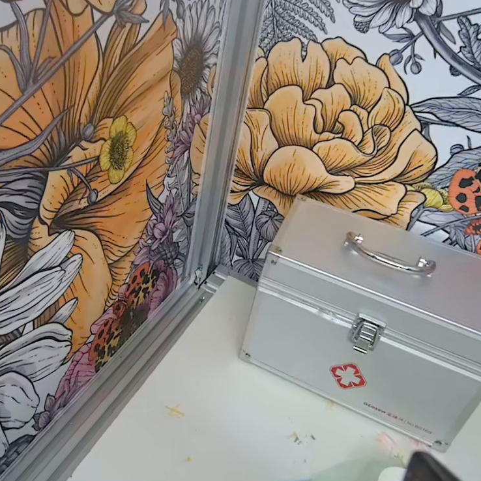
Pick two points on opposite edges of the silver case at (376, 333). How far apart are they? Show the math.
True size ≈ 21.4 cm
Edges: (344, 405), (421, 237)
Size in the image = √((421 - 344)² + (405 - 237)²) = 185 px
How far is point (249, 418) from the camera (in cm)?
50.0
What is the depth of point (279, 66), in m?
0.576
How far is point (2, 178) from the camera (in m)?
0.318
